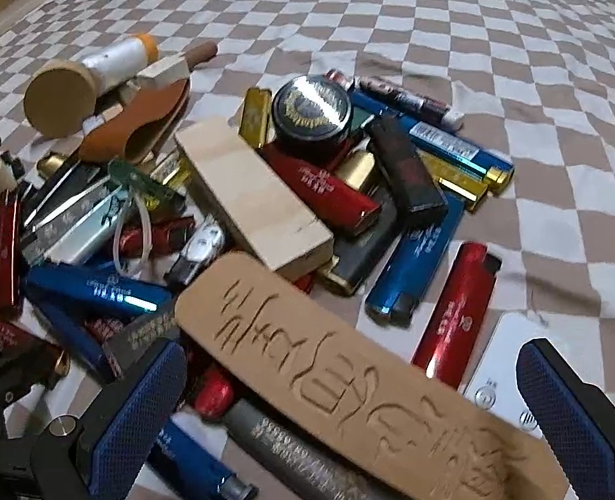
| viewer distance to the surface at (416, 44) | 31.6cm |
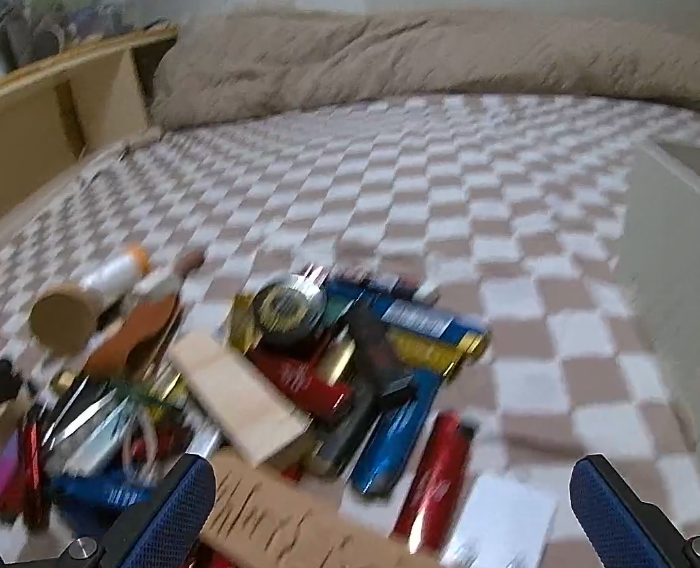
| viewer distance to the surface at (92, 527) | 15.8cm |
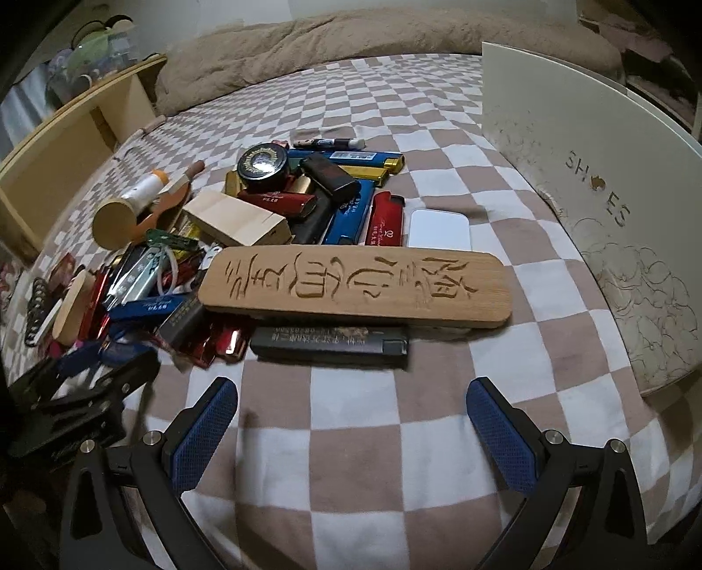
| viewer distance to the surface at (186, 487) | 5.5cm |
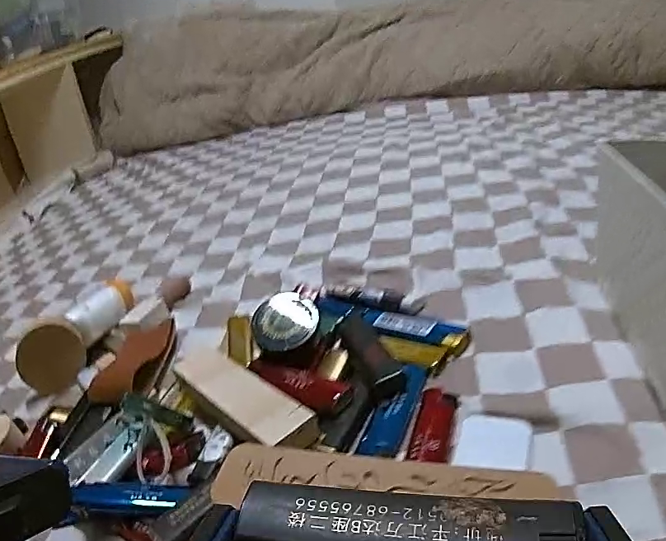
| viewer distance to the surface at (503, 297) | 35.5cm |
